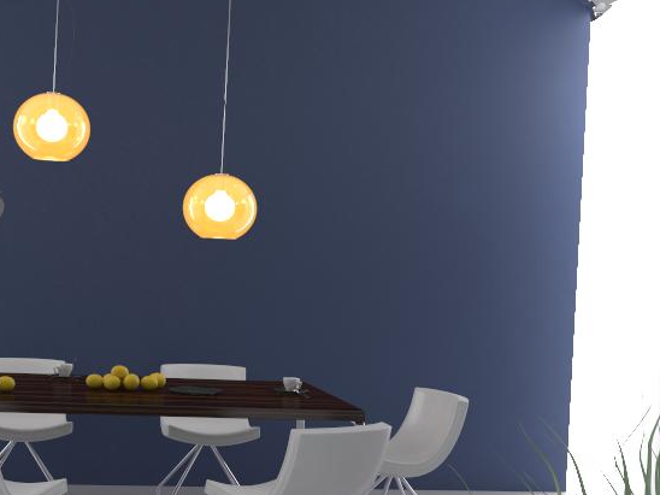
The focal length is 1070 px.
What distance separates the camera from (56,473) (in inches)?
252

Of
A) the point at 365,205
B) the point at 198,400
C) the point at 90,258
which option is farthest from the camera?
the point at 365,205

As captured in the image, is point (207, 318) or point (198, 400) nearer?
point (198, 400)

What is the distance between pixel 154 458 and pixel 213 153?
194 centimetres

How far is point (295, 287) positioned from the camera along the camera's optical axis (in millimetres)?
6808

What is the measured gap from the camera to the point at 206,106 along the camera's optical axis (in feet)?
21.9

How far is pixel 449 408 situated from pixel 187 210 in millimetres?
1653

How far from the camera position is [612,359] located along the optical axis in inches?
291

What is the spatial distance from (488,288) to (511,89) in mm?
1314

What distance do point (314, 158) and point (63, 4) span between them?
183cm

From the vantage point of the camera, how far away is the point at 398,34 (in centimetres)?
700

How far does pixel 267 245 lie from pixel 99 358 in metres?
1.27

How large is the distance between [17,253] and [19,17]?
1433mm

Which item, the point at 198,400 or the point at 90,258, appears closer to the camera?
the point at 198,400

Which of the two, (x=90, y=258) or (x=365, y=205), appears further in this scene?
(x=365, y=205)

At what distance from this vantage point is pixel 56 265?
21.1ft

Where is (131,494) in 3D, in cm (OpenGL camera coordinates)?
(-118, -148, -628)

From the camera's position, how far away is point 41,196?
6.40m

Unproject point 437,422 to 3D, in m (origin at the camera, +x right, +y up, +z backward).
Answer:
(0.55, -0.89, -5.51)

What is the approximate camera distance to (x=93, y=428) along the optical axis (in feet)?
21.2

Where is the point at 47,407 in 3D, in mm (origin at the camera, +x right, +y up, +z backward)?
(-1184, -673, -4383)

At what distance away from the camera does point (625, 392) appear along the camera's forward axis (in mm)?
7216

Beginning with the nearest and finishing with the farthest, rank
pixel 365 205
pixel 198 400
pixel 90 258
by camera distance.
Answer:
pixel 198 400
pixel 90 258
pixel 365 205
